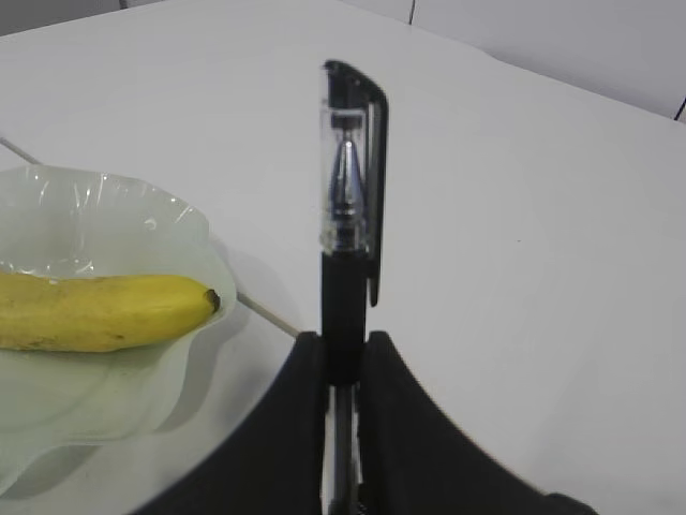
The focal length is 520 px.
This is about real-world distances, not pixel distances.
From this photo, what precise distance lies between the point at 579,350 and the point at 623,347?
3.2 cm

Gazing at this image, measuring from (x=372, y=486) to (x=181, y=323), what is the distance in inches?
7.69

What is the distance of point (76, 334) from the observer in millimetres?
272

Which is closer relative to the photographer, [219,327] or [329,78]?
[329,78]

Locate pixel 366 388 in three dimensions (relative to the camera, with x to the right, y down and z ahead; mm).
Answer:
(4, 28, 95)

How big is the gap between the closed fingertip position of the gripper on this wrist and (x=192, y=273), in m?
0.19

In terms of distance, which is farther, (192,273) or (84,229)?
(84,229)

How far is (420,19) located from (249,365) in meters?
0.68

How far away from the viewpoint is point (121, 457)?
25.7 cm

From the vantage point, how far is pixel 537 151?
1.807 ft

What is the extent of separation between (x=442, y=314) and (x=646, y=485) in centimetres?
14.4

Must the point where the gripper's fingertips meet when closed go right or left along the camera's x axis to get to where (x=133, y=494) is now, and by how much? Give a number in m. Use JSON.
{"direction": "left", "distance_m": 0.096}

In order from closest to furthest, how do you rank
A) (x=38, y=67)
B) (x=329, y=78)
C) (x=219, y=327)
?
(x=329, y=78) → (x=219, y=327) → (x=38, y=67)

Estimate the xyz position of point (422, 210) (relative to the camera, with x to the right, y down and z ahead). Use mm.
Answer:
(67, -22, 448)

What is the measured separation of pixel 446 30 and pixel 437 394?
2.121 feet

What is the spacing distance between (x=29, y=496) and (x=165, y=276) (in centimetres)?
11.5

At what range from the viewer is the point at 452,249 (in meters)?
0.41

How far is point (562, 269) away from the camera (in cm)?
40.5

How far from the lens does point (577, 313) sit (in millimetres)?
371

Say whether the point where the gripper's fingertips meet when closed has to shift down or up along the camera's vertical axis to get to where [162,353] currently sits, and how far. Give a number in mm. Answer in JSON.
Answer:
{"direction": "down", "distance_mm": 37}

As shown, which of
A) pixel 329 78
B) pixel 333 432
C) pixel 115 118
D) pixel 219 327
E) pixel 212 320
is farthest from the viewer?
pixel 115 118

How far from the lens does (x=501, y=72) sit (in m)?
0.71

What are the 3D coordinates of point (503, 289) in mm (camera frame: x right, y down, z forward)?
(115, 38, 383)

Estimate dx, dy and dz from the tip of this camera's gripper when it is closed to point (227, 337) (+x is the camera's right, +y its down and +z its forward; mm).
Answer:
(-70, 36, 200)

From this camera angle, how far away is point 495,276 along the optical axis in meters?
0.39

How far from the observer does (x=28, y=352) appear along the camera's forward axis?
292mm

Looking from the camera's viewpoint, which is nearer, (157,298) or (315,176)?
(157,298)
